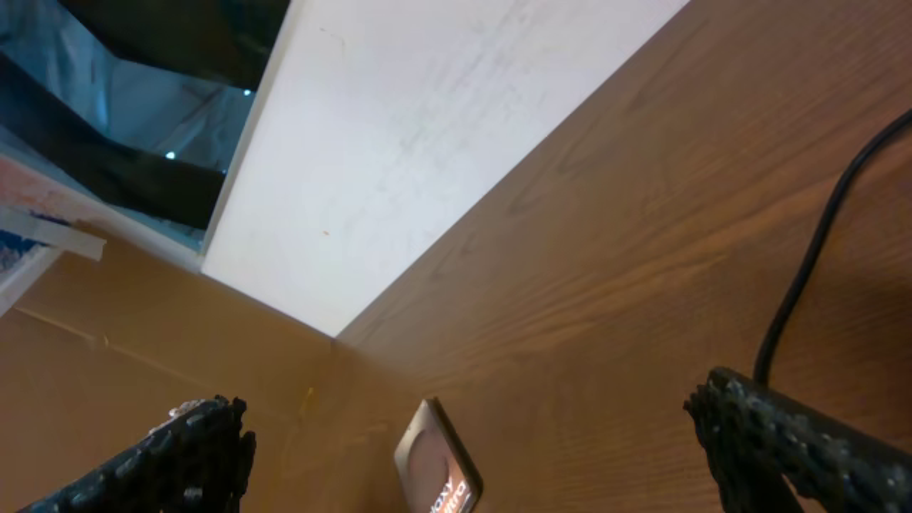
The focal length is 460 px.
| gripper-frame offset to the phone at column 439, row 470 | 12 mm to the left, 281 mm down, 227 mm forward |
| the charger at column 817, row 242 L/R | right |
| axial distance tip to the charger at column 817, row 242 | 139 mm |
